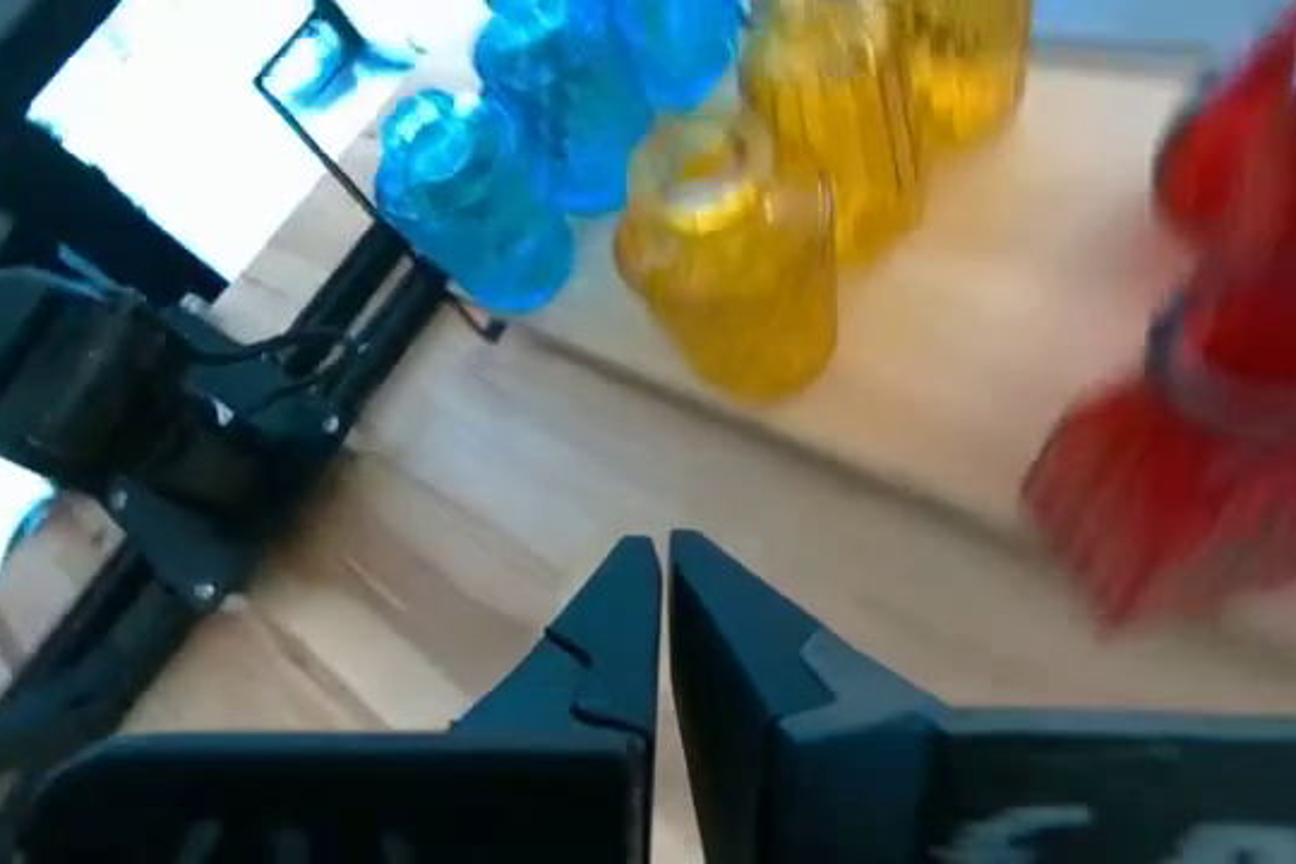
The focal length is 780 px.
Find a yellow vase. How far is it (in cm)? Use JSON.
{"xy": [726, 265], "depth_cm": 23.4}
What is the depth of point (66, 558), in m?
0.48
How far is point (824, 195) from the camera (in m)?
0.24
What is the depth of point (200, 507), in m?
0.40
